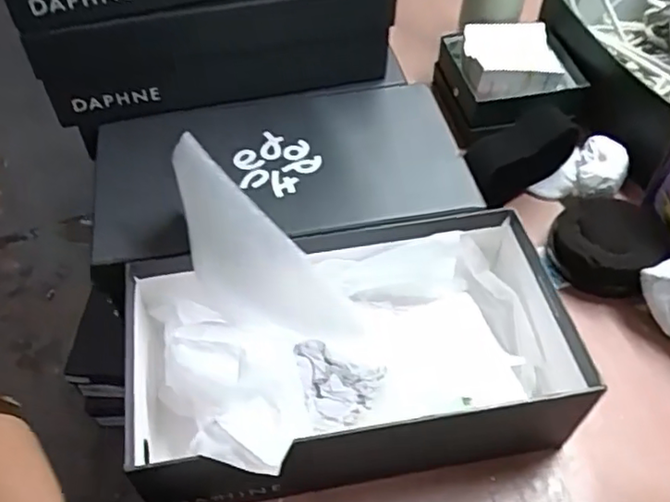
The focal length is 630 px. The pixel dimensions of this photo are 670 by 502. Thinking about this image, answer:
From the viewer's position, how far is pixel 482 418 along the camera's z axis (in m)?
0.393

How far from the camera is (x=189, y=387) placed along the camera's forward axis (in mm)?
433

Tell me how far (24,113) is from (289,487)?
1.205 meters

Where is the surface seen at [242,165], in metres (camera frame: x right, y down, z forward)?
(-0.075, -0.069, 0.512)

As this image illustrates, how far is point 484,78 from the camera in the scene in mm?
625

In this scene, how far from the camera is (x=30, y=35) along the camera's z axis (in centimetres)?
46.3

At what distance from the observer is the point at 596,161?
60.6 centimetres

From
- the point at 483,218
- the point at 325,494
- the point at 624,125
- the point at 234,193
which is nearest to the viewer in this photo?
the point at 234,193

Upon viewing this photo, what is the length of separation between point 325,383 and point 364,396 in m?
0.032

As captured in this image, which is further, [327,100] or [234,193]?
[327,100]

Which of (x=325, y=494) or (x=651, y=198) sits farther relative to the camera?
(x=651, y=198)

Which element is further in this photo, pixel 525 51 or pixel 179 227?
pixel 525 51

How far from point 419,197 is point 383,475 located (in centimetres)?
20.4

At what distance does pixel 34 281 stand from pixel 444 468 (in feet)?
3.735

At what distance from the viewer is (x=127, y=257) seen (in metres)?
0.450

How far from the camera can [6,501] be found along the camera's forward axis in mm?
262

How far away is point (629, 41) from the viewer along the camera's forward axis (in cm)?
74.6

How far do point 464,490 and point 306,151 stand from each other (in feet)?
0.934

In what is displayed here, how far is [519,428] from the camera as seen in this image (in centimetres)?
42.4

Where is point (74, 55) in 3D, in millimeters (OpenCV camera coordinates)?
(-204, -153, 486)

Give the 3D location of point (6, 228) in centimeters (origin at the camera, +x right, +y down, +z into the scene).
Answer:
(-78.9, -5.4, 149.0)

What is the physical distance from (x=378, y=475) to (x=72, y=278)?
3.479 ft

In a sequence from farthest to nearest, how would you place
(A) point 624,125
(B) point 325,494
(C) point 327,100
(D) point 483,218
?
(A) point 624,125 → (C) point 327,100 → (D) point 483,218 → (B) point 325,494
